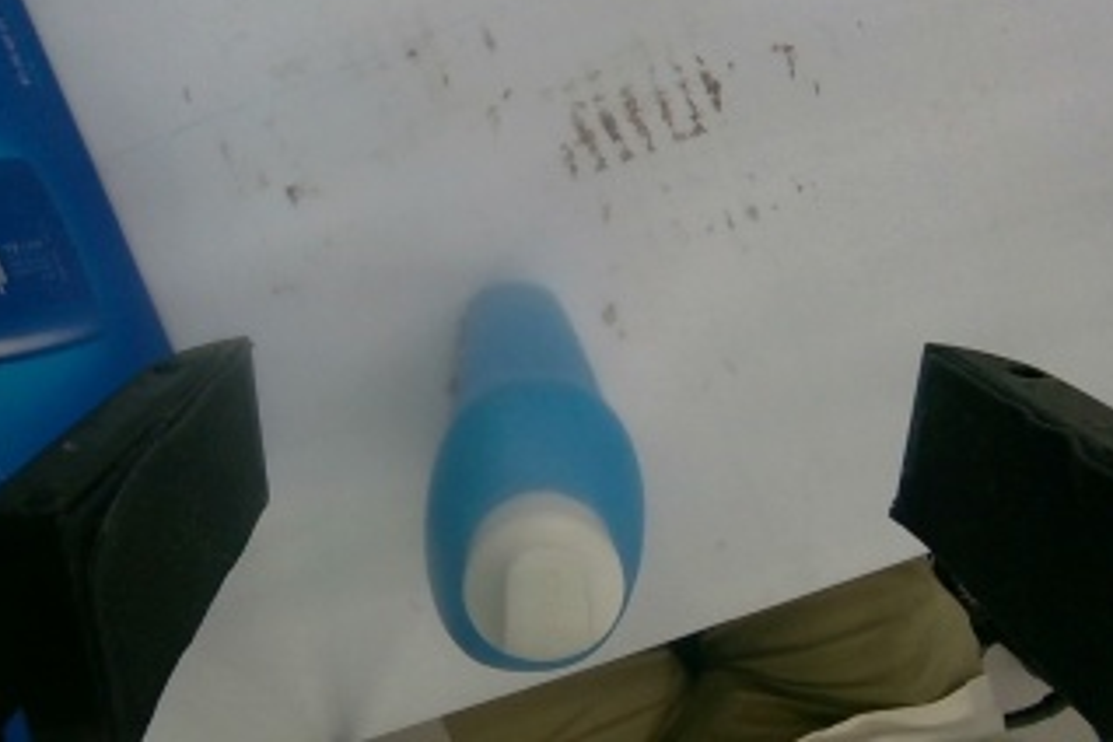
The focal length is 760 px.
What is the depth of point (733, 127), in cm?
32.1
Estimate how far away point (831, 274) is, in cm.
33.4
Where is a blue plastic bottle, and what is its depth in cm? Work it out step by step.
Pixel: (537, 481)
Opposite edges: (435, 477), (638, 477)
Size in the image = 638 - 435 = 203 px
Real size: about 4.7 cm
Depth = focal length * real size / size in the image = 760 * 4.7 / 203 = 17.6 cm
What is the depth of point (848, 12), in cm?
31.3
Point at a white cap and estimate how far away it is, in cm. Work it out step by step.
Pixel: (544, 582)
Opposite edges: (546, 495), (546, 659)
Size in the image = 659 - 495 = 164 px
Real size: about 3.3 cm
Depth = focal length * real size / size in the image = 760 * 3.3 / 164 = 15.3 cm
